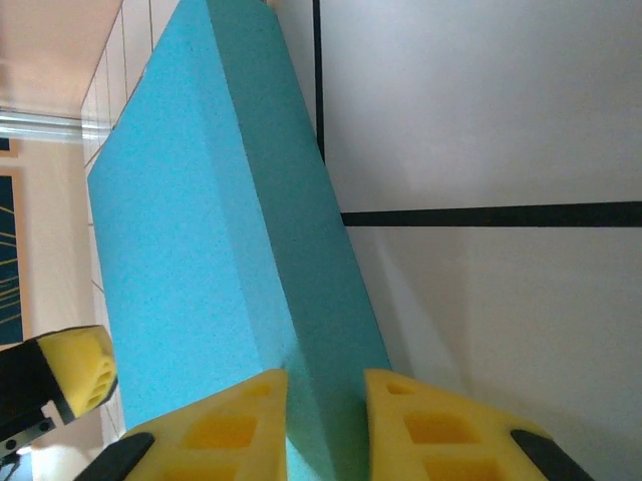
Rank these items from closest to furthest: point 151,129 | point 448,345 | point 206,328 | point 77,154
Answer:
point 448,345 < point 206,328 < point 151,129 < point 77,154

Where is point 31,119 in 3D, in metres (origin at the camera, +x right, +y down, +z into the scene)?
(-0.521, -0.225, 0.707)

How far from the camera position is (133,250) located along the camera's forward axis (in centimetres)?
17.2

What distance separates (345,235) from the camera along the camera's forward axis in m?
0.12

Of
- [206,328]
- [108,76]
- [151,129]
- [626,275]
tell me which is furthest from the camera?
[108,76]

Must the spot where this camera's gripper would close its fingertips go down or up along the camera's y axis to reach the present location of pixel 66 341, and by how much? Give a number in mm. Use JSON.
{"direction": "down", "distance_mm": 30}

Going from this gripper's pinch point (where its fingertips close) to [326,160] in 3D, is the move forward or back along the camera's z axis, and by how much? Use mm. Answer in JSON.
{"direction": "forward", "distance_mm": 31}

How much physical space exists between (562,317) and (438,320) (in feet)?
0.09

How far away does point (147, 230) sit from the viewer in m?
0.16

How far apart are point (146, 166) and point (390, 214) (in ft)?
0.34

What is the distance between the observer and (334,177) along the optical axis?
122mm

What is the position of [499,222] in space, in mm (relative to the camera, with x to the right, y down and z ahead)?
(36, -4, 79)

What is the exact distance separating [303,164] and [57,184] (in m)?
0.81

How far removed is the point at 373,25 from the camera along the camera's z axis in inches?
4.08

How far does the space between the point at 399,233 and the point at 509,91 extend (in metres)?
0.04

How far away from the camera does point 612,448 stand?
0.216 feet

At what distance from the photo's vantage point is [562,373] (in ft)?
0.23

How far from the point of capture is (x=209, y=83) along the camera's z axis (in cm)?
11.5

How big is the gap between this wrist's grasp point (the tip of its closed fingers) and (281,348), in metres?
0.01

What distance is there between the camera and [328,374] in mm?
90

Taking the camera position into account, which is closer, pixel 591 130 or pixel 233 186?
pixel 591 130

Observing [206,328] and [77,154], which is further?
[77,154]

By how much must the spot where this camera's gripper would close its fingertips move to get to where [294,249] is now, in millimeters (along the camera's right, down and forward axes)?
(-9, -33, 6)

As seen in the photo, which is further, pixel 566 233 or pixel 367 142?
pixel 367 142

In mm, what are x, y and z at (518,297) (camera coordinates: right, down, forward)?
(39, 10, 77)

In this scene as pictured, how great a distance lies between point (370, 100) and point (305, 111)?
29mm

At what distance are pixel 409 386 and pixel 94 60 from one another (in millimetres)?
562
